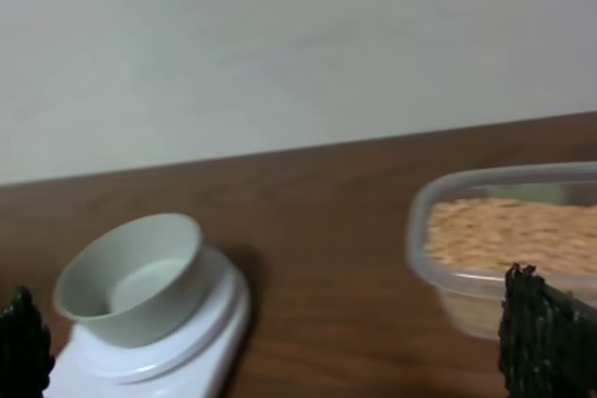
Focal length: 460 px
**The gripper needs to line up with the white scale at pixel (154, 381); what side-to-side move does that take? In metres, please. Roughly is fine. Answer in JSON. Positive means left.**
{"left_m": 0.08}

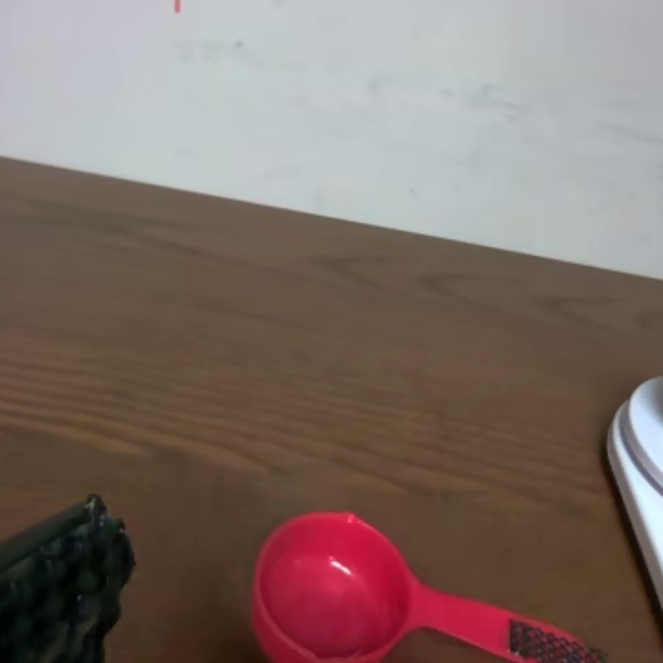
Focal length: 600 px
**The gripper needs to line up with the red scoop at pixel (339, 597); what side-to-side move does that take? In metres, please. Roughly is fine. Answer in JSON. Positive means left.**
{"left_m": 0.03}

